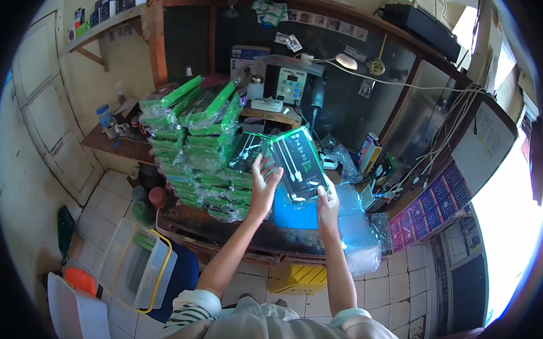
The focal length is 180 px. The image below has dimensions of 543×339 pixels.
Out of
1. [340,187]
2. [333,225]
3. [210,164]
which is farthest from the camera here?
[340,187]

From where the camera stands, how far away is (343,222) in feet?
2.097

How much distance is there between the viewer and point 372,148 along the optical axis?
29.10 inches

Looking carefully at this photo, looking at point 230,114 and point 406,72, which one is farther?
point 406,72

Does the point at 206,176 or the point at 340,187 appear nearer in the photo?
the point at 206,176

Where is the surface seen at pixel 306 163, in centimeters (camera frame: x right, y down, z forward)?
(8.0, -1.4, 40.4)

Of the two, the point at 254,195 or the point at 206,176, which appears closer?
the point at 254,195

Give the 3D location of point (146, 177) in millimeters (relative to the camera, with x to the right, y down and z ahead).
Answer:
(-1064, 82, 1259)

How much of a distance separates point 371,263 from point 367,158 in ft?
1.623

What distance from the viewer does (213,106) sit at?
14.73 inches

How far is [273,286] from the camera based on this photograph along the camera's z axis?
1009 mm

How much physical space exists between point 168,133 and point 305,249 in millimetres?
549

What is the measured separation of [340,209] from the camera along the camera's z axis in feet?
2.234

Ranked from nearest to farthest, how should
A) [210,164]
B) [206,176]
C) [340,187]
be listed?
[210,164]
[206,176]
[340,187]

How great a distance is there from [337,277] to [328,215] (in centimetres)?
15.5

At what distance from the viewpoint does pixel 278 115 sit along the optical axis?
1.725 feet

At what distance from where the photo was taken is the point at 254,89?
534 millimetres

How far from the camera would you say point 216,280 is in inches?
12.53

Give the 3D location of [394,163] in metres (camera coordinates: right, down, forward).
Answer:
(0.554, -0.019, 0.671)

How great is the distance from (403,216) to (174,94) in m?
0.852

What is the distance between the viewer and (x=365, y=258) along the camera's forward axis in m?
0.536

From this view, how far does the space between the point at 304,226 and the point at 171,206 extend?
504mm

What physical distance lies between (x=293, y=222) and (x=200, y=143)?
41.9 cm
